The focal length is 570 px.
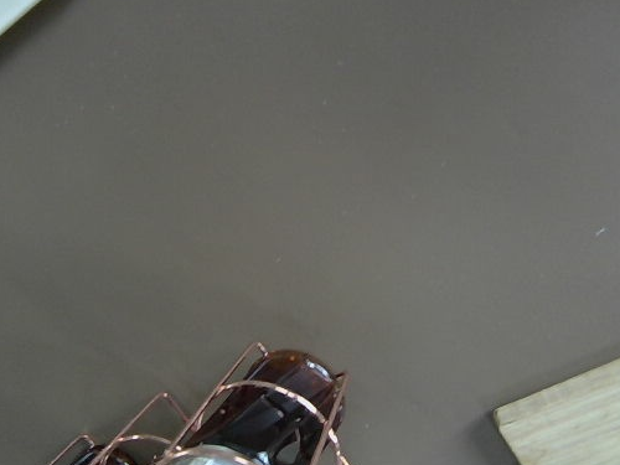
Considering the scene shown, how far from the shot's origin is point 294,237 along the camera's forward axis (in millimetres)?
351

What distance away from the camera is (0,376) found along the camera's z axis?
16.20 inches

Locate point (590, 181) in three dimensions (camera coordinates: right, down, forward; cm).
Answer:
(15.7, -2.9, 32.5)

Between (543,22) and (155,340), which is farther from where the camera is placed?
(155,340)

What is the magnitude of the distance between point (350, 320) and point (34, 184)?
0.215 meters

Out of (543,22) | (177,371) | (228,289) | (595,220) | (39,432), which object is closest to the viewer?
(543,22)

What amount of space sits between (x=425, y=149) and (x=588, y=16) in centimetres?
10.3

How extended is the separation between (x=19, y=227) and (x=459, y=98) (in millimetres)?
279

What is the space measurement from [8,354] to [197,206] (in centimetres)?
18.7

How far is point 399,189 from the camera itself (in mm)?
334

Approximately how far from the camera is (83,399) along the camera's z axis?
415mm

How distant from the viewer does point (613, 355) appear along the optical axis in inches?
14.55

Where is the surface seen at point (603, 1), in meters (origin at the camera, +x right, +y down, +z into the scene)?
(0.146, -0.115, 0.287)

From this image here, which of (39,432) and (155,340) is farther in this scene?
(39,432)

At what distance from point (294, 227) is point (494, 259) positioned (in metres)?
0.121

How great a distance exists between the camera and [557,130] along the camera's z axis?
12.39 inches

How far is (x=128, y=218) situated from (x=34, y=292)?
91mm

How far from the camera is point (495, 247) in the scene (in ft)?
1.132

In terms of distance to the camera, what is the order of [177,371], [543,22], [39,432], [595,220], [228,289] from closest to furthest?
[543,22] → [595,220] → [228,289] → [177,371] → [39,432]

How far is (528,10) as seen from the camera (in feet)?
0.954

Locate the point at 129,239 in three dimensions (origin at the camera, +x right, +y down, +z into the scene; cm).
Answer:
(-11.4, 0.5, 35.9)

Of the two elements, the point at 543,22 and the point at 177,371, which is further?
the point at 177,371

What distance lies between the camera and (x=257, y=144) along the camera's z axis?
1.076 ft
